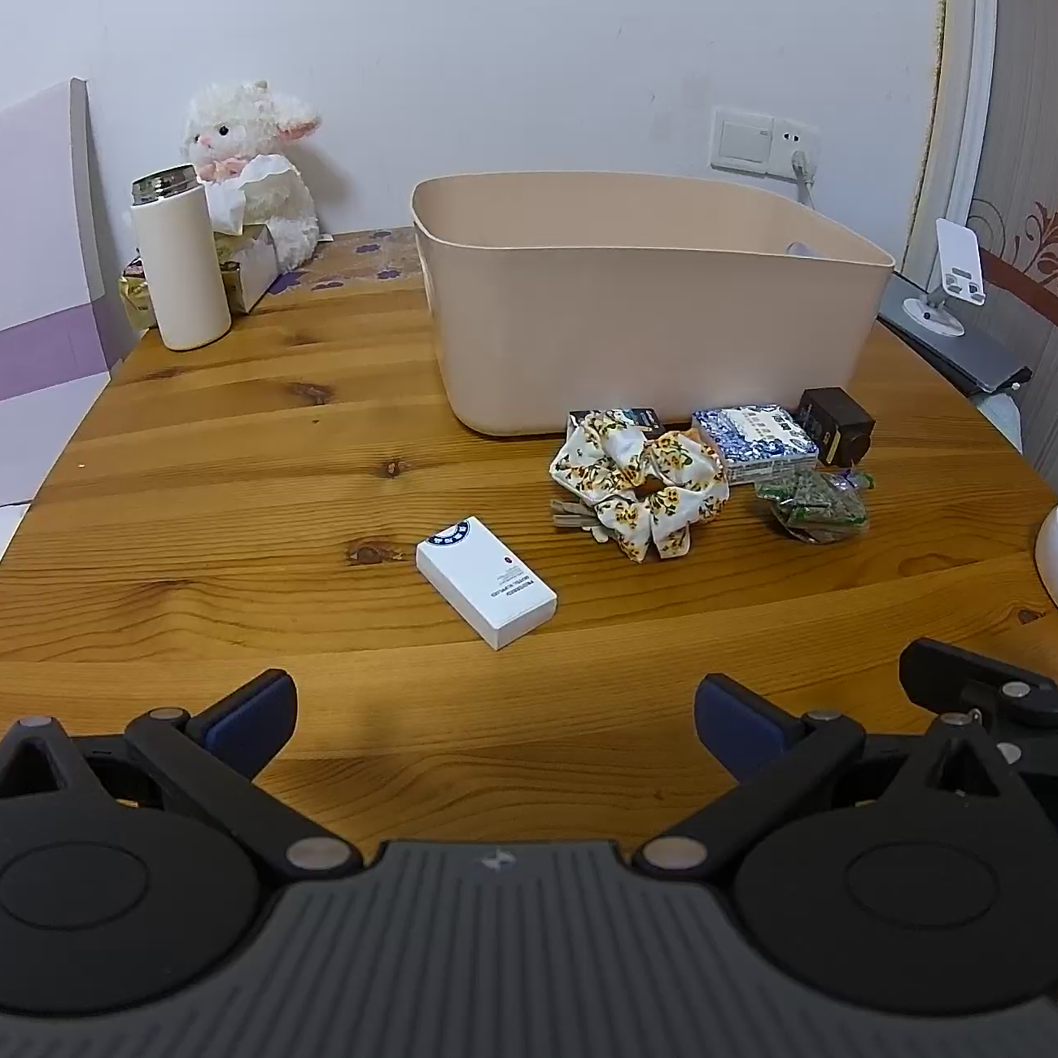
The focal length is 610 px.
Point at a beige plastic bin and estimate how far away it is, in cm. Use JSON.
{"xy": [571, 291], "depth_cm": 27.0}
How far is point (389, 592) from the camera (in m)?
0.265
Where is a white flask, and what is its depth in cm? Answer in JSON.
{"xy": [169, 203], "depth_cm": 36.2}
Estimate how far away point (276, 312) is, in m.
0.498
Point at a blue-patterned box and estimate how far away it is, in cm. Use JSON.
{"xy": [757, 439], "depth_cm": 31.1}
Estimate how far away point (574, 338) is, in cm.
29.0
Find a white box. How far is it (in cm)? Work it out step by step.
Pixel: (499, 596)
Edges: (455, 608), (513, 553)
Span in pixels = √((513 - 455)² + (608 - 553)²) = 80 px
True span ≈ 3.4 cm
Distance = focal length × true span / span in pixels = 610 × 3.4 / 80 = 25.9 cm
